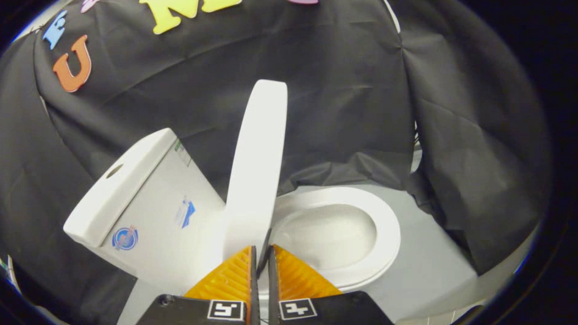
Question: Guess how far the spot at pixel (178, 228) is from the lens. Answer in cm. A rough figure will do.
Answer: 36 centimeters

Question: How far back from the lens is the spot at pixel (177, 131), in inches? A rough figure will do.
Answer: 35 inches

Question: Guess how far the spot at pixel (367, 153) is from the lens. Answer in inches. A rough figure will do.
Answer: 44 inches

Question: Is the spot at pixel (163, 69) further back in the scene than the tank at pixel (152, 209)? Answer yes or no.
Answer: Yes

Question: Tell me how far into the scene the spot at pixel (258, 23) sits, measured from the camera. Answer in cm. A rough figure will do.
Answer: 61 centimeters

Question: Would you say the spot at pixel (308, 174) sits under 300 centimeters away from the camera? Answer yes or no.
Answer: Yes

